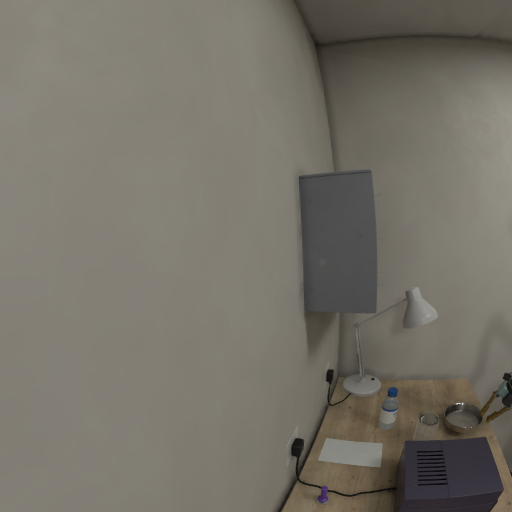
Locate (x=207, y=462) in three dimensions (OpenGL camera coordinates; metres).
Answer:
(-0.055, -0.234, -0.234)

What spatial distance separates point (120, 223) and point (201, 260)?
9.8 centimetres

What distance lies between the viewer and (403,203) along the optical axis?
0.97 meters

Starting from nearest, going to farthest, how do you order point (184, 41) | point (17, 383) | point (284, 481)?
point (17, 383) < point (184, 41) < point (284, 481)

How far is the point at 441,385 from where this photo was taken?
2.753ft

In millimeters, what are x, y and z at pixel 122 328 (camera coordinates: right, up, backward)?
(-93, -50, -164)

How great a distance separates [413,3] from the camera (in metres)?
0.62

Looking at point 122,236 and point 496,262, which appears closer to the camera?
point 122,236

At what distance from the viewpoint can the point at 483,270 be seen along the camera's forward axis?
831mm

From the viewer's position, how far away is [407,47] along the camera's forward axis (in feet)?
2.81

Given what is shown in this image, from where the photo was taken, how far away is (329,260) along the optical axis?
1.785 ft

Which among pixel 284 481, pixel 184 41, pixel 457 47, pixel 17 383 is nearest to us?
pixel 17 383

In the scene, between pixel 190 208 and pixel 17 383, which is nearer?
pixel 17 383

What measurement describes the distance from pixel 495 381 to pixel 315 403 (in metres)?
0.96

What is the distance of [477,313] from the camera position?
84.8 cm

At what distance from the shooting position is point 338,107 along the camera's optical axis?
41.36 inches

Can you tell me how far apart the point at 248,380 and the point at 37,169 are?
33.0 cm

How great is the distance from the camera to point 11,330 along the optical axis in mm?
93

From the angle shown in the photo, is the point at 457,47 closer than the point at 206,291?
No

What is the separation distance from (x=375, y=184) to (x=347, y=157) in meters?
0.17

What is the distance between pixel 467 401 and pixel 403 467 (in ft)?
1.73

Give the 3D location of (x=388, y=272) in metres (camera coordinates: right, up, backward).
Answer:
(0.557, -0.069, -1.023)

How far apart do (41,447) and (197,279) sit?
19.3 centimetres
